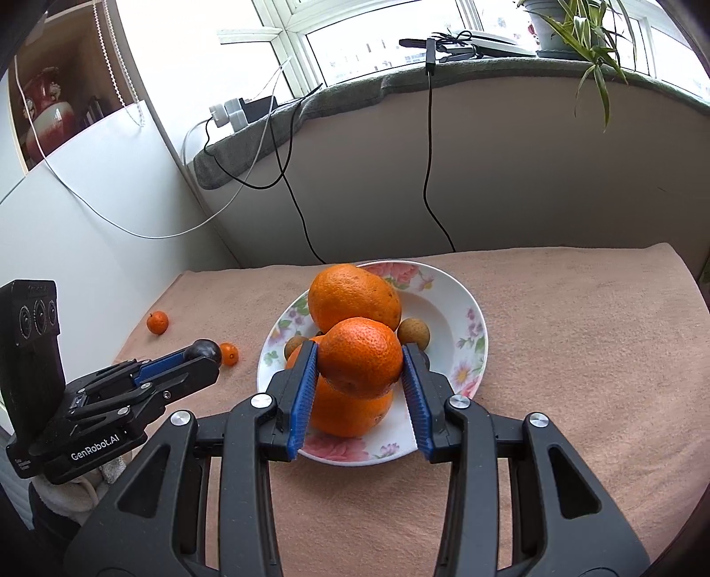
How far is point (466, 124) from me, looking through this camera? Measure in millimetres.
About 292mm.
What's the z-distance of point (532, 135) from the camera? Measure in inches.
Around 10.6in.
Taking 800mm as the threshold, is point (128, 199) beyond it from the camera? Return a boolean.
False
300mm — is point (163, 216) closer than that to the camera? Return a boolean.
False
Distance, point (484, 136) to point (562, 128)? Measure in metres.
I get 0.119m.
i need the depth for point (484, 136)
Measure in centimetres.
29.5cm from the camera.
